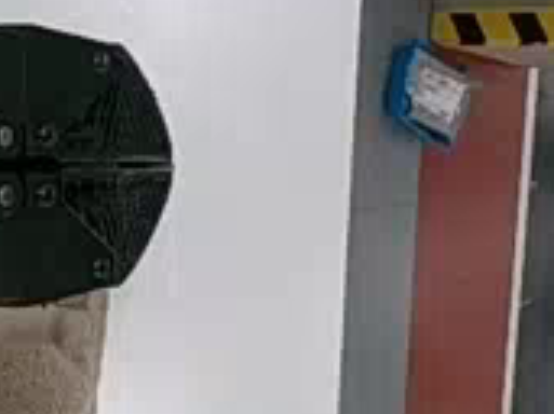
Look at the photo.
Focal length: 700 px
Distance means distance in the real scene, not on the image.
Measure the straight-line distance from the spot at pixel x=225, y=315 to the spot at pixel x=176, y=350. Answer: Approximately 0.1 ft
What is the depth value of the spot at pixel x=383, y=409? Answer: Approximately 7.0 ft
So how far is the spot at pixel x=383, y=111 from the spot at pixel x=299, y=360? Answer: Approximately 5.2 ft
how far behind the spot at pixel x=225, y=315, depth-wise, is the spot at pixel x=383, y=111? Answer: Approximately 5.1 ft
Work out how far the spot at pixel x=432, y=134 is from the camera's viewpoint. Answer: Approximately 6.4 ft
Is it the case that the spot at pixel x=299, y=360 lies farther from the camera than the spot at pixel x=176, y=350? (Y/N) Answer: Y
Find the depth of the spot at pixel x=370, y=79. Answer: Approximately 6.0 ft
